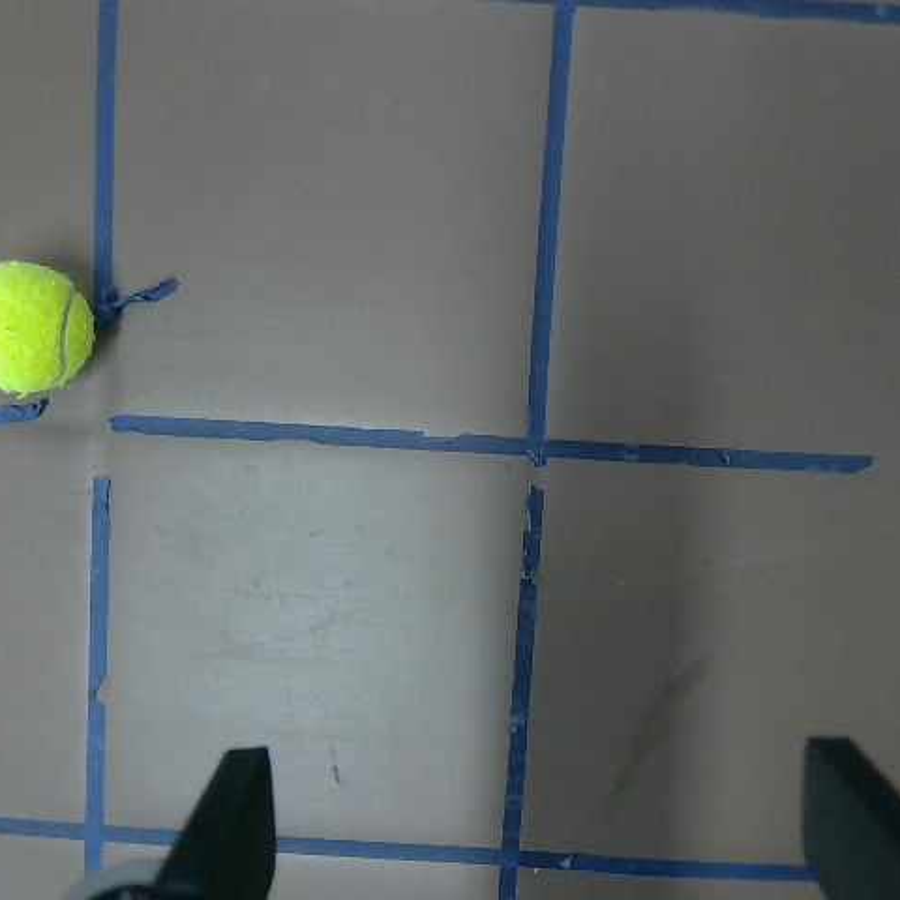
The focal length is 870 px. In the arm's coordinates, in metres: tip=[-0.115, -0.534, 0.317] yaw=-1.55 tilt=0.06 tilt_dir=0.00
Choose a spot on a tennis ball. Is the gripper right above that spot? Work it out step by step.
Tennis ball: pixel (19, 329)
Spot straight below the gripper: (491, 527)
Gap right in the image ≈ -0.225 m
Gap up in the image ≈ 0.109 m
Image right, in the arm's axes = (cos(yaw), sin(yaw)) = (cos(-1.55), sin(-1.55)) = (0.021, -1.000)
Image up, in the arm's axes = (-sin(yaw), cos(yaw)) = (1.000, 0.021)
Move = gap right × image right + gap up × image up = -0.225 × (0.021, -1.000) + 0.109 × (1.000, 0.021) = (0.104, 0.227) m
New position = tip + move = (-0.115, -0.534) + (0.104, 0.227) = (-0.011, -0.307) m
Distance to move = √(0.104² + 0.227²) = 0.250 m
Lined up (within 0.02 m)? 0.250 ≥ 0.02, so no
